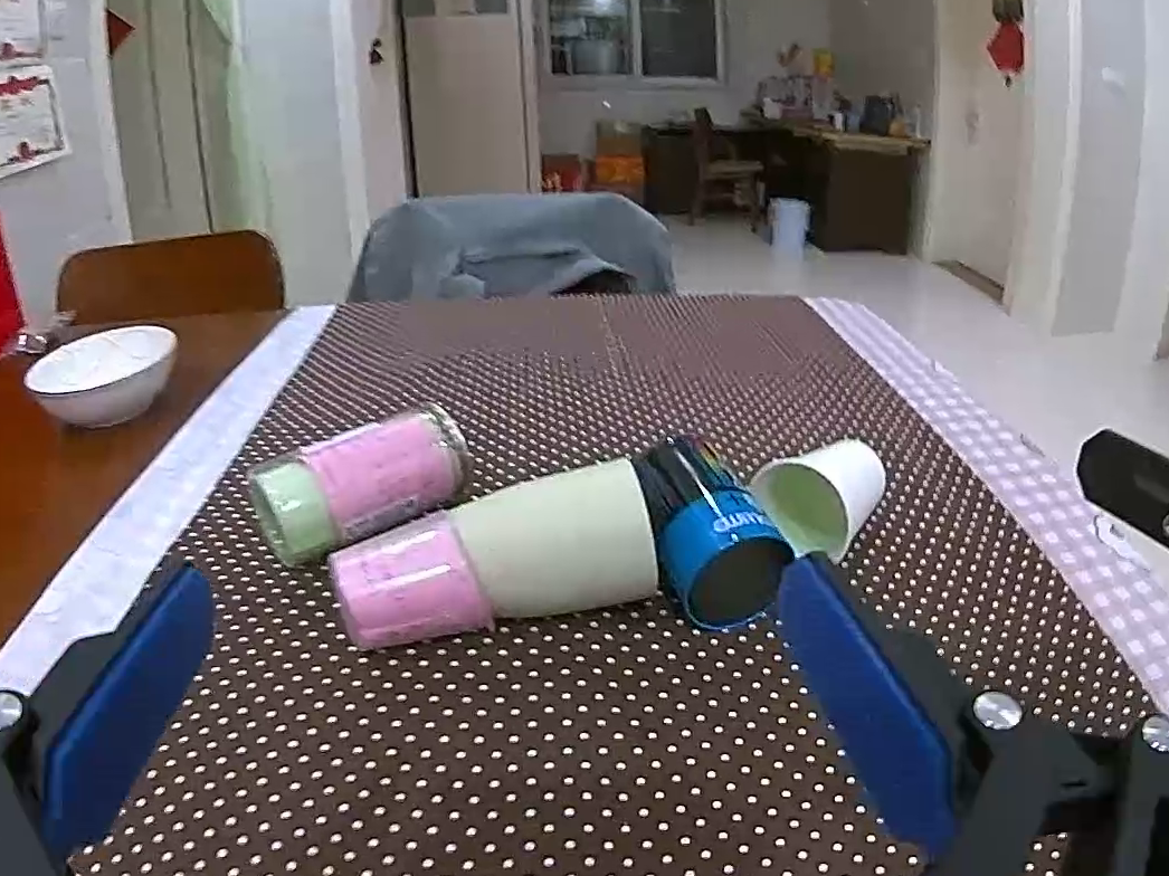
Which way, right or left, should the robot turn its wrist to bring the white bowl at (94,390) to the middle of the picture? left
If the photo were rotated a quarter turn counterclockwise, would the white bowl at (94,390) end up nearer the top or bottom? bottom
